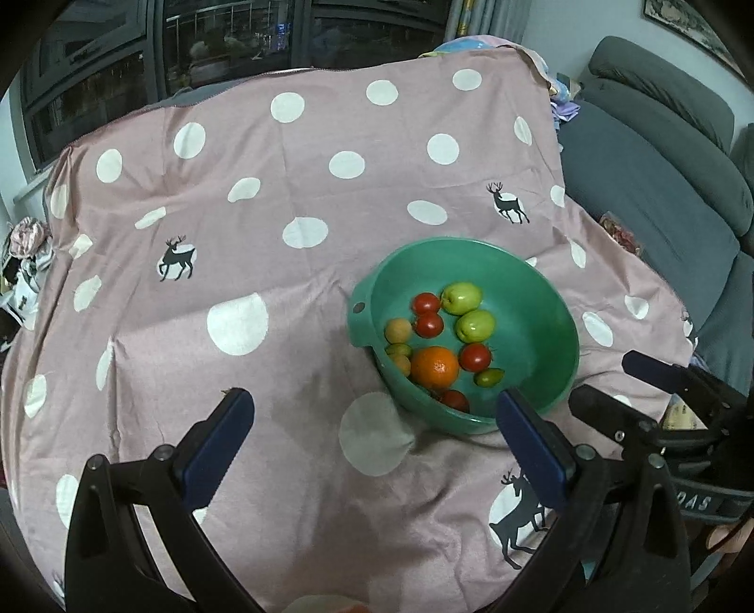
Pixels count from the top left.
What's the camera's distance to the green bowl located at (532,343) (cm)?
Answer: The green bowl located at (532,343) sits about 29.2 centimetres away.
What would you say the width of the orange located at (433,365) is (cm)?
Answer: Maybe 4.4 centimetres.
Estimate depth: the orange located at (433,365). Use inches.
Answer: 9.7 inches.
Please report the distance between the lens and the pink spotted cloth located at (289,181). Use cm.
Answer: 46.4 centimetres, roughly.
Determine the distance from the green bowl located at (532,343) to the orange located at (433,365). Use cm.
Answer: The distance is about 13.4 centimetres.
